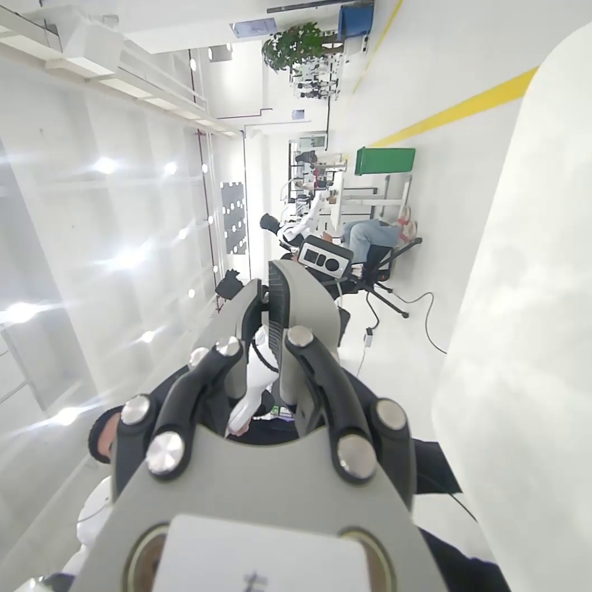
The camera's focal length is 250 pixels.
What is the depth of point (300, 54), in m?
4.361
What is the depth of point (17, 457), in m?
3.411
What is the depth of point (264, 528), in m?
0.047
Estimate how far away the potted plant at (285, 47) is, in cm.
410.3
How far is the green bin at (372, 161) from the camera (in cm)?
220.6
